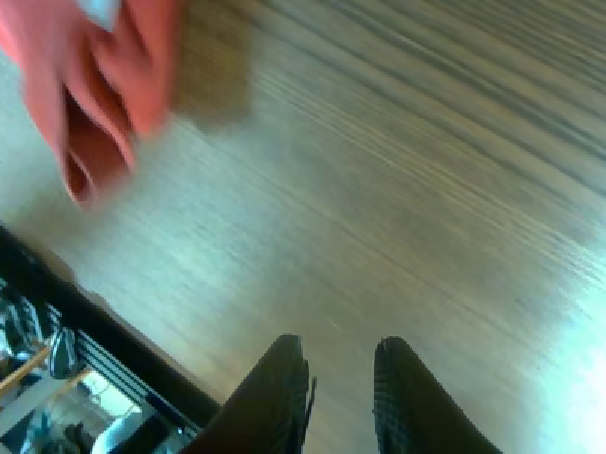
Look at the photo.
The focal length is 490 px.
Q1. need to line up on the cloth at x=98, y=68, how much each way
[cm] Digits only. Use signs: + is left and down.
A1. (10.6, -2.7)

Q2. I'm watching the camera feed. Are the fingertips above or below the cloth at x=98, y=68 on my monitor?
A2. below

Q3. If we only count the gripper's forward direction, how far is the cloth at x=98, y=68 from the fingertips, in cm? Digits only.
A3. 14.2

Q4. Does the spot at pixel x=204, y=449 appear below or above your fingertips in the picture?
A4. below

